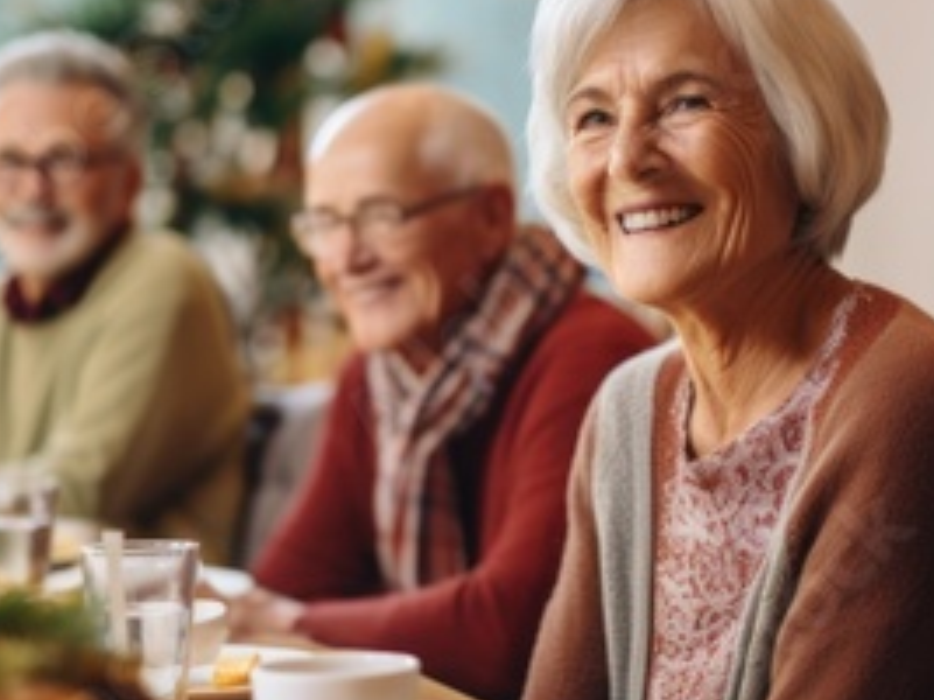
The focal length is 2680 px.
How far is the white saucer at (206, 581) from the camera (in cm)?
301.0
